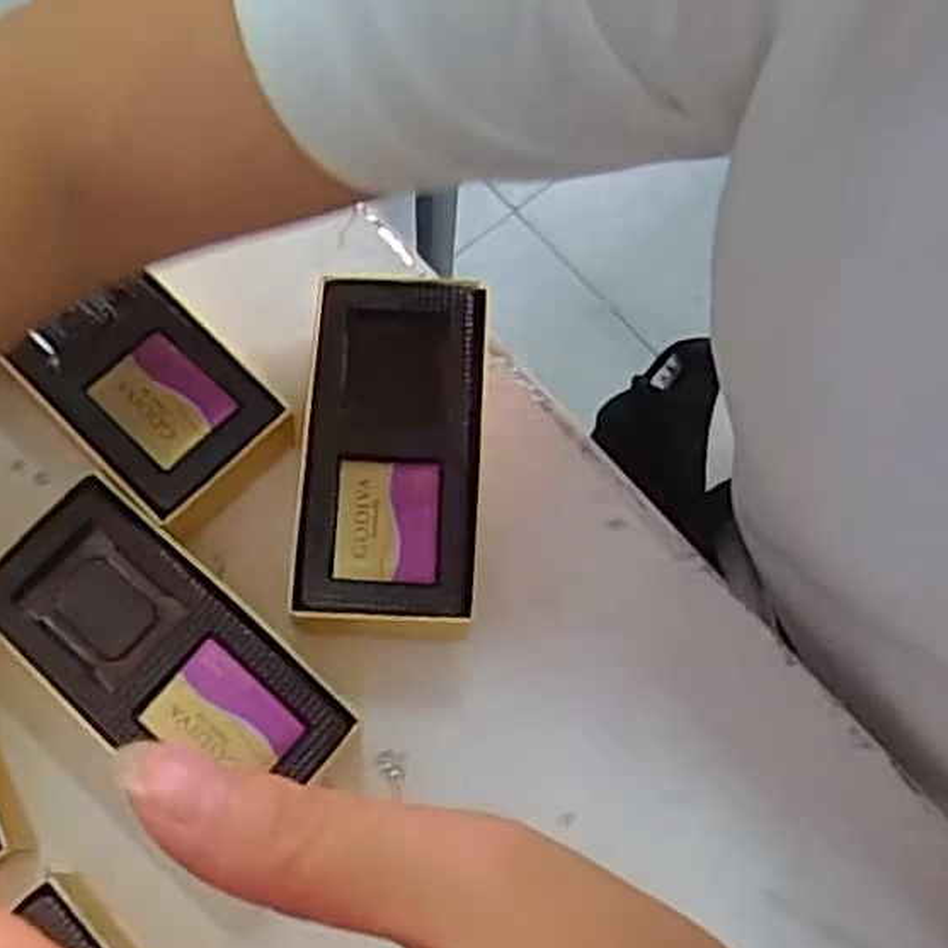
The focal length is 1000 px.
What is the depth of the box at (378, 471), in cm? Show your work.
Endpoints: (400, 277), (380, 620)
Real span ≈ 11.3 cm
Span in the image = sqrt((400 - 380)^2 + (620 - 277)^2) = 344 px
Depth = focal length * real span / span in the image = 1000 * 11.3 / 344 = 32.8 cm
